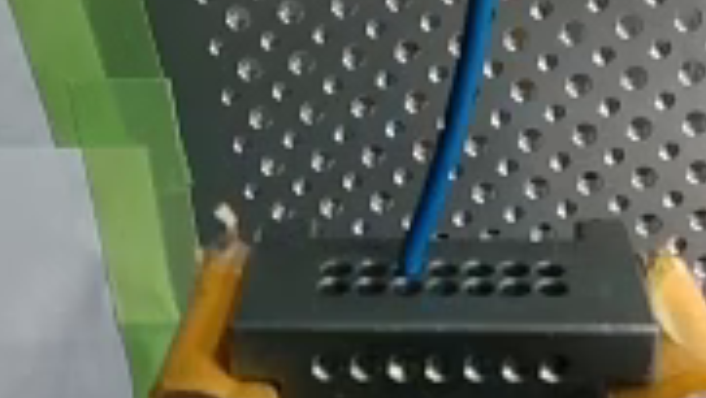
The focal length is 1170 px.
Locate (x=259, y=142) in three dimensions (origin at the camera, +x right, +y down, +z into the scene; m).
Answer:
(-0.036, -0.022, 0.449)

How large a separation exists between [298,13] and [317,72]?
23 mm

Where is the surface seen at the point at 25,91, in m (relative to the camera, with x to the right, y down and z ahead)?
(-0.125, -0.041, 0.455)

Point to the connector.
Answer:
(442, 310)

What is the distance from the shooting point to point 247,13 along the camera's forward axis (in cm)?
43.0

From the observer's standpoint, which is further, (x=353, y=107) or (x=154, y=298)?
(x=154, y=298)

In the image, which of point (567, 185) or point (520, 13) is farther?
point (567, 185)

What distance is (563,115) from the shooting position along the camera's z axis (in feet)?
1.399

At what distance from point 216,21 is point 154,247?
10.2 cm

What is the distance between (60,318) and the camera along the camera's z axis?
0.505 meters

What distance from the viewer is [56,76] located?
0.449 metres

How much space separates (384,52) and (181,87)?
0.079 metres

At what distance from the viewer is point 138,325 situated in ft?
1.633

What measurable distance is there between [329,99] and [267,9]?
0.133 ft

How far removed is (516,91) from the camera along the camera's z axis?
0.429m

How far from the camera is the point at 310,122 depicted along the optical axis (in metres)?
0.444

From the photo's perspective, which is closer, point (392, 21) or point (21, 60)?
point (392, 21)

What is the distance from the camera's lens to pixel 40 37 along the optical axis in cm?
44.3
